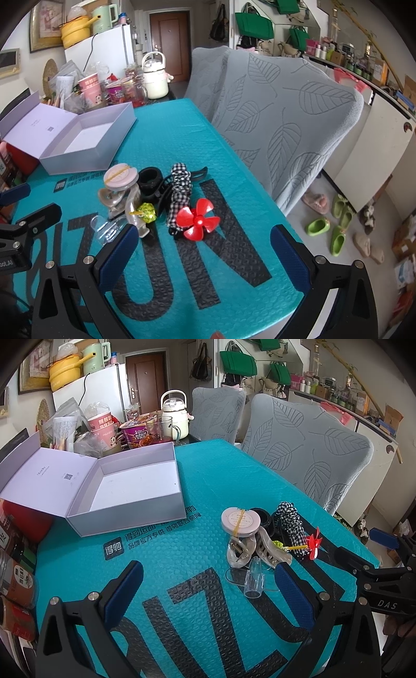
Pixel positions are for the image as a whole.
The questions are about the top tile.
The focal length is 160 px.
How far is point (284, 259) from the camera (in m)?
0.081
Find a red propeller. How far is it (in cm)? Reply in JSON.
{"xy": [198, 218], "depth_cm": 18.5}
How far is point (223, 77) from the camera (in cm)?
59.9
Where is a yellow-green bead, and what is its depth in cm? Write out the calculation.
Pixel: (147, 212)
Edges: (143, 203), (152, 222)
Size in pixels = √((152 − 143)² + (222 − 203)²) = 21 px
Physical size ≈ 2.6 cm
Distance from the camera = focal length × physical size / size in pixels = 160 × 2.6 / 21 = 19.8 cm
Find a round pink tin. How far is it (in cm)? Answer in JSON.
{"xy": [121, 176], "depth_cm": 20.7}
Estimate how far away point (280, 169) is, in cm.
34.6
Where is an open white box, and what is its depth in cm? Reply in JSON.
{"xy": [86, 136], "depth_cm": 38.8}
